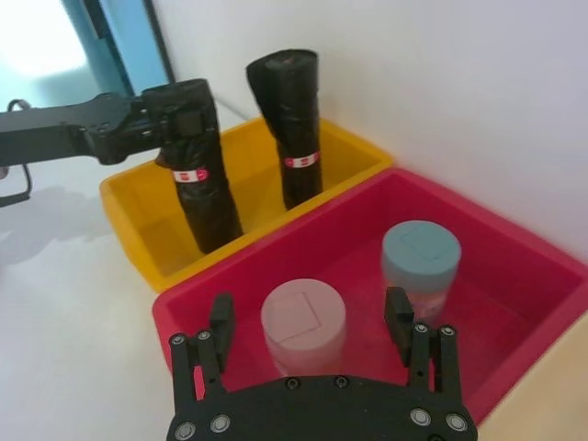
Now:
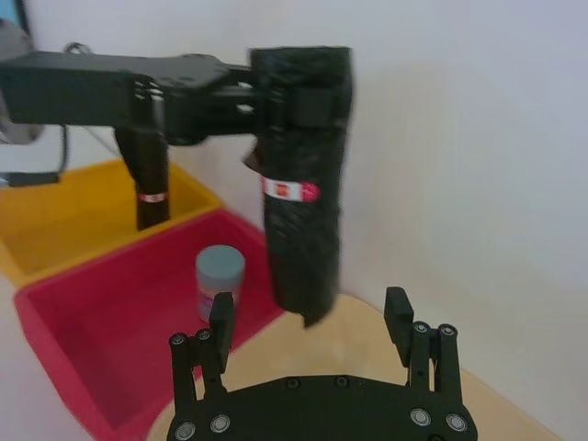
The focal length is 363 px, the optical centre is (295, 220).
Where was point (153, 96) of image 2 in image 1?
moved
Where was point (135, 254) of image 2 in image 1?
[289, 240]
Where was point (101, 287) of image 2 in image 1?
[251, 286]
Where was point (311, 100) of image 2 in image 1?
moved
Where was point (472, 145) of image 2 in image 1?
out of view
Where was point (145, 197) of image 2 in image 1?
[292, 162]
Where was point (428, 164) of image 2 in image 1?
out of view
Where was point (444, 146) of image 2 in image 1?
out of view
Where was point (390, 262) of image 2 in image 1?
out of view
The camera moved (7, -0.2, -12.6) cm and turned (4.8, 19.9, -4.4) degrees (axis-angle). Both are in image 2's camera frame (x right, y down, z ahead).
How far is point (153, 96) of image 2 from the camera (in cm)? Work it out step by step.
In image 1: it moved, so can't triangulate
Depth ≈ 15.4 cm
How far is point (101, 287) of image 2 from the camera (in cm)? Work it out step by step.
In image 1: (251, 286)
Lens distortion: small
Without the rotation = (251, 286) rotated by (-4.8, -19.9, 4.4) degrees = (102, 319)
Parallax in y = 319 - 287 = 32 px
Pixels from centre = 319 - 220 = 99 px
Depth = (focal length * move down - pixels from centre * move ahead) / parallax = (363 * (-0.2) - 99 * (-12.6)) / 32 = (-72.6 - (-1247.4)) / 32 = 1174.8 / 32 = 36.7 cm
